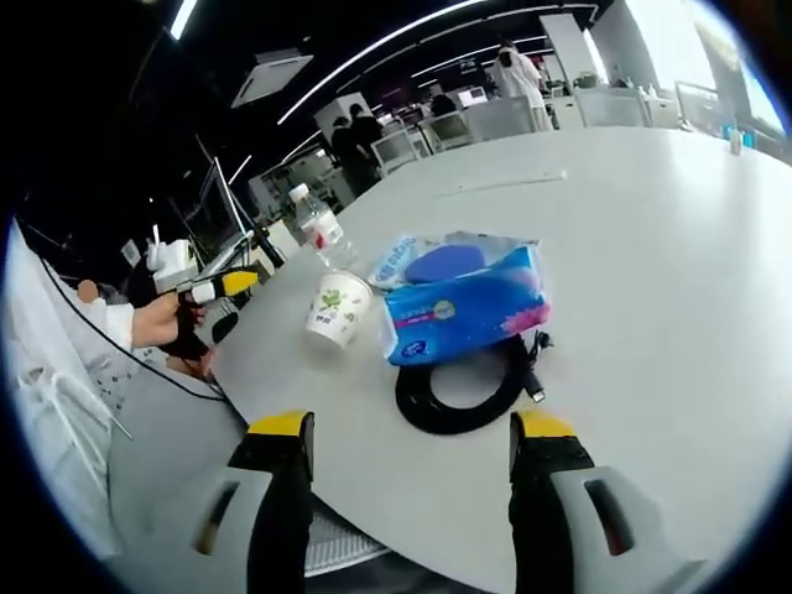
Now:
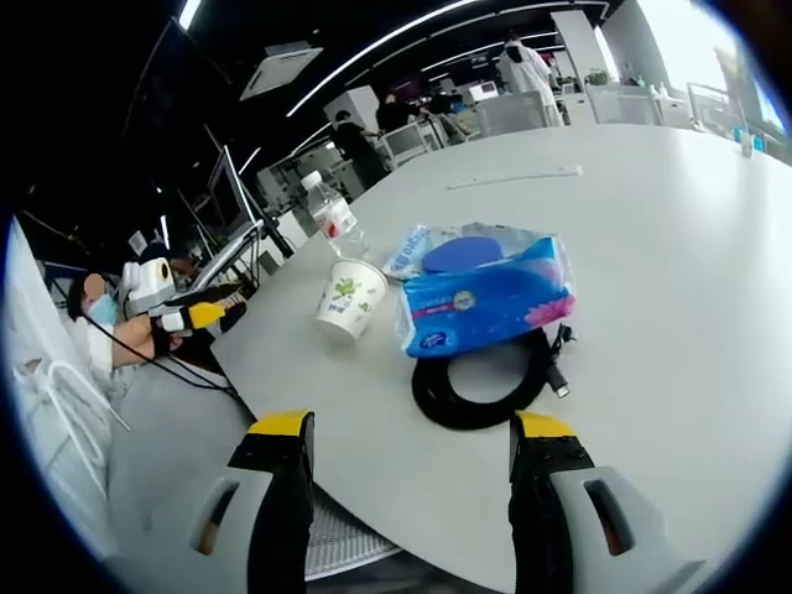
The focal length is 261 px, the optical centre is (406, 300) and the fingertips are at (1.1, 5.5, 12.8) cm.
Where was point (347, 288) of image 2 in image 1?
[333, 299]
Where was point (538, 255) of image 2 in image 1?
[516, 264]
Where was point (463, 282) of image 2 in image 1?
[443, 292]
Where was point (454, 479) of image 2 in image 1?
[438, 482]
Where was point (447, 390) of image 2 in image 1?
[429, 397]
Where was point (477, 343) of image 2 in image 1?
[455, 351]
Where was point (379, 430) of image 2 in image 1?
[366, 435]
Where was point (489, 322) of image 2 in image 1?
[467, 330]
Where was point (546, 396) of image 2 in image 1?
[523, 401]
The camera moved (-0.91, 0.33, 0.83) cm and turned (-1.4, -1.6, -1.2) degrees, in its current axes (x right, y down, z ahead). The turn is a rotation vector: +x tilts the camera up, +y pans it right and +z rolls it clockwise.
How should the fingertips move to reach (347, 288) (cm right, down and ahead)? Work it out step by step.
Match in image 1: (333, 299)
Lens distortion: small
With the camera's turn undone = (333, 299) rotated by (1.4, 1.6, 1.2) degrees = (341, 291)
Disparity in x = 341 − 347 = -6 px, too small to triangulate
Depth by eye ≈ 27.2 cm
Right of the camera ≈ -6.3 cm
Down from the camera ≈ -1.3 cm
Offset = (right, down, depth) − fingertips = (-6.3, -1.3, 27.2) − (1.1, 5.5, 12.8) = (-7.4, -6.8, 14.4) cm
Would closing now pinch that exact spot? no
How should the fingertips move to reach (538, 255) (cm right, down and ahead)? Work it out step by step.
Match in image 1: (516, 264)
Lens distortion: too large to triangulate
Depth by eye ≈ 17.5 cm
Right of the camera ≈ 9.9 cm
Down from the camera ≈ -3.4 cm
Offset = (right, down, depth) − fingertips = (9.9, -3.4, 17.5) − (1.1, 5.5, 12.8) = (8.8, -8.9, 4.7) cm
Would closing now pinch that exact spot? no
